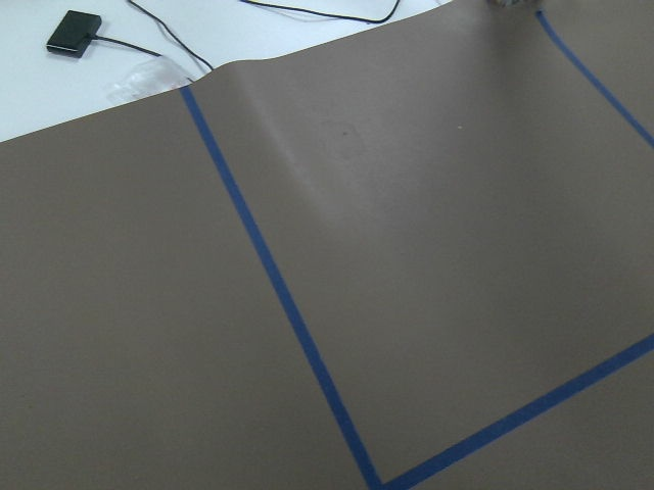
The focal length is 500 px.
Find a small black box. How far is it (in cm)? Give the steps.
Position in the image: (72, 30)
Endpoints: (59, 24), (89, 42)
Span in pixels = sqrt((89 - 59)**2 + (42 - 24)**2) = 35 px
Physical span ~ 4.8 cm
Depth = focal length * physical span / span in pixels = 500 * 4.8 / 35 = 68.6 cm
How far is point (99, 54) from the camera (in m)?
0.648
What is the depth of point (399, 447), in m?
0.362
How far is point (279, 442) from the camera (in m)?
0.359
